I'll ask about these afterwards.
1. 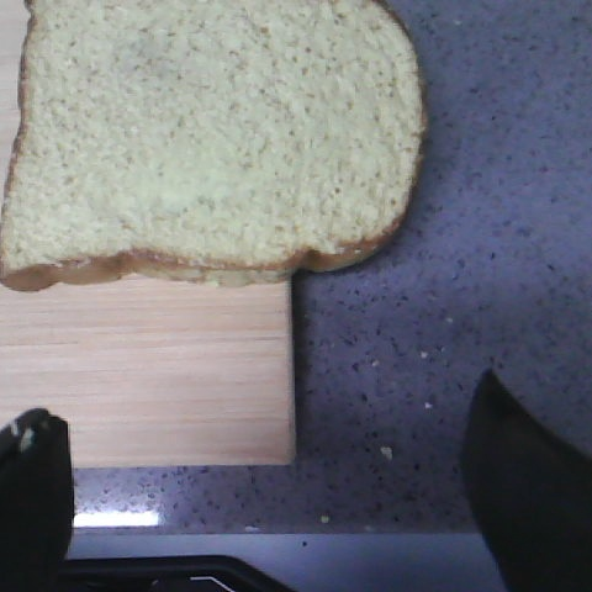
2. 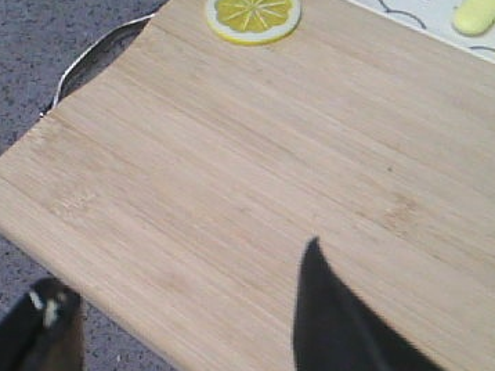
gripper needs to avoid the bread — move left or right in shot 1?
Right.
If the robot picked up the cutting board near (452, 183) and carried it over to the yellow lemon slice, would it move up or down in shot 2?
Up.
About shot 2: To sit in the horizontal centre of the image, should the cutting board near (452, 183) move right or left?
Left.
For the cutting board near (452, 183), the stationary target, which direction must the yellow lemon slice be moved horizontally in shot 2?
Right.
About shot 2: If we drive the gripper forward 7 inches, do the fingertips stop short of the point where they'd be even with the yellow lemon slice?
Yes.
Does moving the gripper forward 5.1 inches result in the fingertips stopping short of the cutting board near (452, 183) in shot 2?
Yes.
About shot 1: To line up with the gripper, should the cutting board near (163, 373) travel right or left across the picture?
Right.
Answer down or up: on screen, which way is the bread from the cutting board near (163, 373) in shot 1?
Up.
